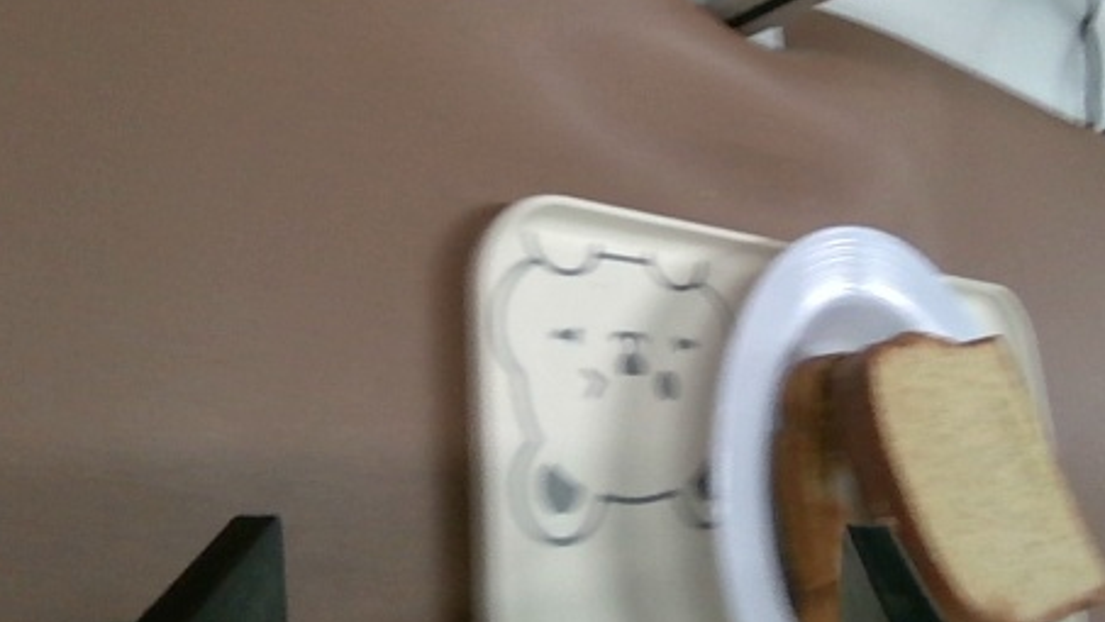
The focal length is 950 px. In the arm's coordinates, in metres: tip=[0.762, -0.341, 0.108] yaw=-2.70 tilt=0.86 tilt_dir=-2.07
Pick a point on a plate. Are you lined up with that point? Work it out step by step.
Plate: pixel (842, 291)
Where the gripper would land if lowered vertically: (291, 583)
Offset right in the image: about 0.210 m
Offset up in the image: about 0.111 m
Image right, in the arm's axes = (cos(yaw), sin(yaw)) = (cos(-2.70), sin(-2.70)) = (-0.904, -0.427)
Image up, in the arm's axes = (-sin(yaw), cos(yaw)) = (0.427, -0.904)
Move = offset right * image right + offset up * image up = 0.210 * (-0.904, -0.427) + 0.111 * (0.427, -0.904) = (-0.142, -0.190) m
Goal = tip + move = (0.762, -0.341) + (-0.142, -0.190) = (0.620, -0.531) m
Length of the move = sqrt((-0.142)^2 + (-0.190)^2) = 0.237 m
Lined up (within 0.02 m)? 0.237 >= 0.02, so no
